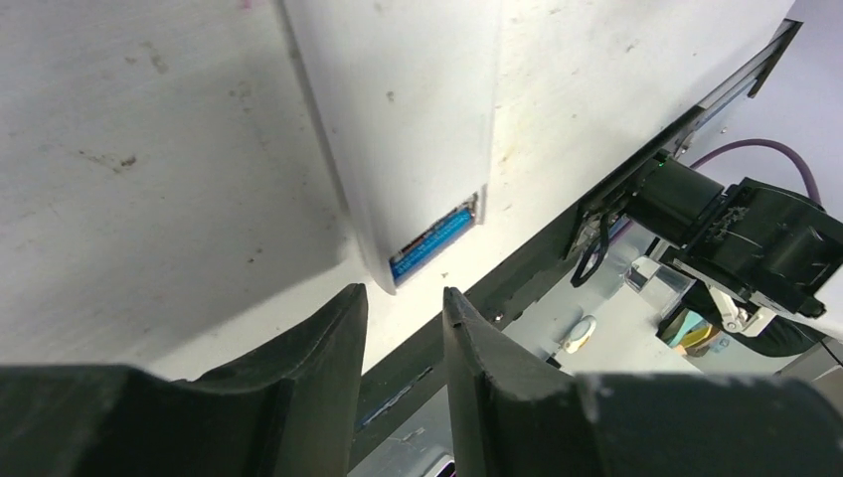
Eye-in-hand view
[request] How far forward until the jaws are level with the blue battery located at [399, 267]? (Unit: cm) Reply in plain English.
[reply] 1.3 cm in the pointing direction.
